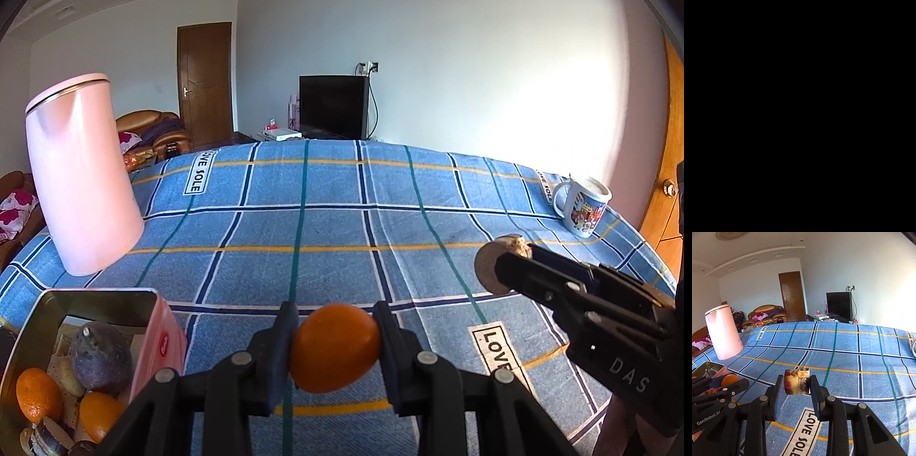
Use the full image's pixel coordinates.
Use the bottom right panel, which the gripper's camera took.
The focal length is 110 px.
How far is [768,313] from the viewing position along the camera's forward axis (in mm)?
3426

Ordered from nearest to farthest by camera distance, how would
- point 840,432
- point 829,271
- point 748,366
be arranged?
point 840,432, point 748,366, point 829,271

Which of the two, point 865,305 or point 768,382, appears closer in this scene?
point 768,382

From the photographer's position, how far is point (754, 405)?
0.062 m

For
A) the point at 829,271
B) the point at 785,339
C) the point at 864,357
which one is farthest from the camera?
the point at 829,271

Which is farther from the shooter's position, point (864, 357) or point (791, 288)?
point (791, 288)

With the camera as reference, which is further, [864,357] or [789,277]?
[789,277]

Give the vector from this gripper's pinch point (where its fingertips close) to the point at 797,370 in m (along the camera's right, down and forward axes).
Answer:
(0.001, -0.014, -0.004)

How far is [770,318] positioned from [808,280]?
6.146ft

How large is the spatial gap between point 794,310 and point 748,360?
166.29 inches

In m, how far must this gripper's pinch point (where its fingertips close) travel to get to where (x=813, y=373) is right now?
0.115

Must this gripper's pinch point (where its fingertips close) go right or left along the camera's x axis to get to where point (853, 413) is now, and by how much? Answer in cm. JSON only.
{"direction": "right", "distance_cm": 4.8}

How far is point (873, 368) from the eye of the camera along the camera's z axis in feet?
0.710

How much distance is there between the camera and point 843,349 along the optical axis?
0.300 metres

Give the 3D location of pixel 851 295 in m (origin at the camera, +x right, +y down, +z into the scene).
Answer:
(0.678, -0.690, 1.293)

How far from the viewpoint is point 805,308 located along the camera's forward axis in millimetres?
4369

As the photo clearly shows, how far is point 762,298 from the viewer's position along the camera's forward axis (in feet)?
12.201

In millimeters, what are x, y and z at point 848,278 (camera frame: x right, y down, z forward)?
(739, -1079, 1375)

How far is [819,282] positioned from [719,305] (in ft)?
12.300

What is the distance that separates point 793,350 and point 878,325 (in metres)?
1.266

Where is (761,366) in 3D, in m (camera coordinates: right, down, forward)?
(-0.121, 0.064, 0.277)

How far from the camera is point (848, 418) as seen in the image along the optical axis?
61mm

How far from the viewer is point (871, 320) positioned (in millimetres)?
1206

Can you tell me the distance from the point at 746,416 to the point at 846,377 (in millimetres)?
206

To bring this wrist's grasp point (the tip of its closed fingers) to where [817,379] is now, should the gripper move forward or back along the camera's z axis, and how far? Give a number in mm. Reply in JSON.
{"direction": "forward", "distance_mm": 89}

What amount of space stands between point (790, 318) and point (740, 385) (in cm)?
432.2

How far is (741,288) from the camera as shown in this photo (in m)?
3.289
